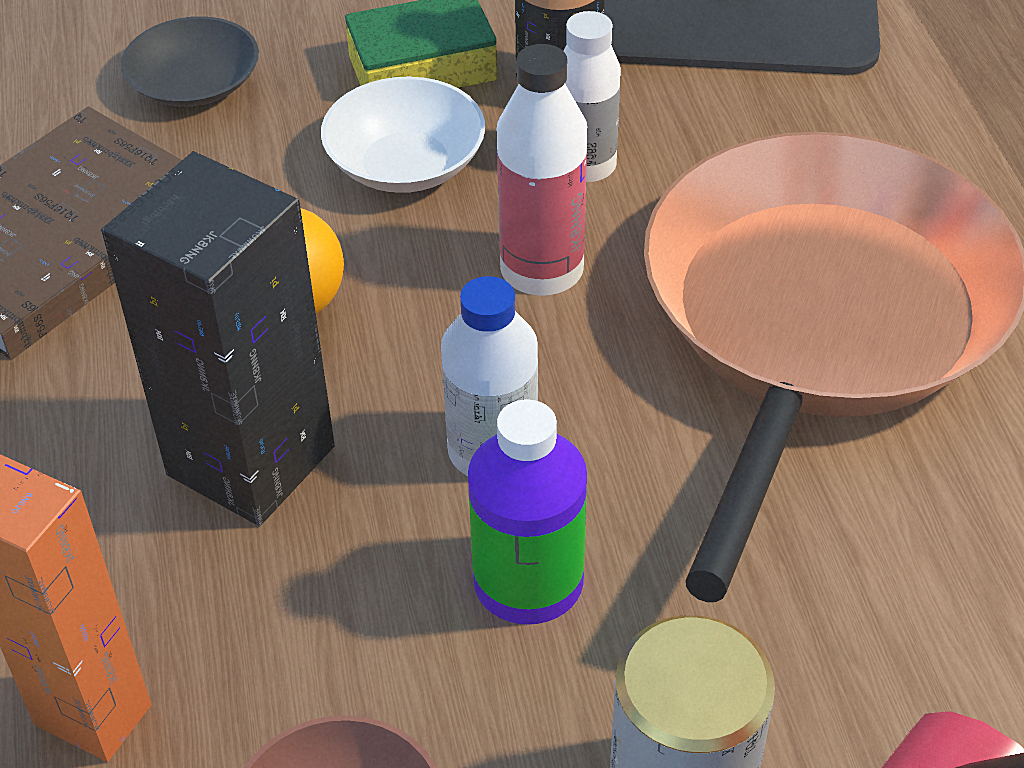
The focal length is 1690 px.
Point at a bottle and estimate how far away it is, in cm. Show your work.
Pixel: (542, 177)
Endpoints: (498, 170), (585, 170)
Apparent size = 585 - 498 = 87 px
Actual size ≈ 5.4 cm
Distance = focal length × actual size / apparent size = 1690 × 5.4 / 87 = 104.9 cm
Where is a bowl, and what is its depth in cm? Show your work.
Pixel: (190, 60)
Endpoints: (121, 67), (258, 55)
Apparent size = √((258 - 121)² + (67 - 55)²) = 138 px
Actual size ≈ 10.1 cm
Distance = focal length × actual size / apparent size = 1690 × 10.1 / 138 = 123.7 cm
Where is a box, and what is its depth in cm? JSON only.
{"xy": [63, 616], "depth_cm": 79.0}
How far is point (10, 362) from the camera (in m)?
1.073
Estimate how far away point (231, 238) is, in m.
0.852
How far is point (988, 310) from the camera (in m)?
1.067
